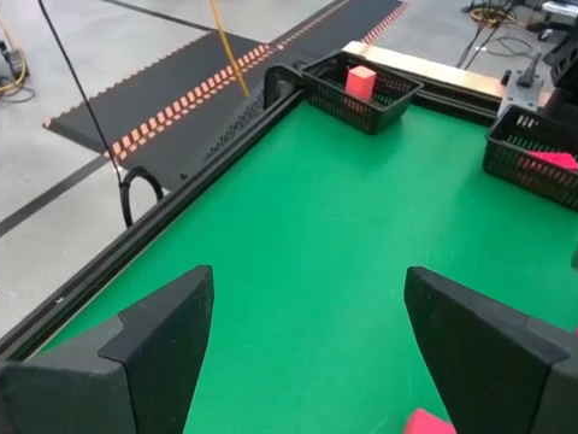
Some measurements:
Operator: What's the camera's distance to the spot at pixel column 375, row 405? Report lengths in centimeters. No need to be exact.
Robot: It's 31 centimeters away.
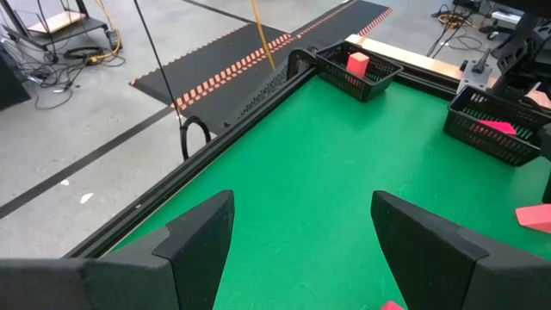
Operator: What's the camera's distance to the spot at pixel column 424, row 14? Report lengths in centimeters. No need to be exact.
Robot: It's 318 centimeters away.
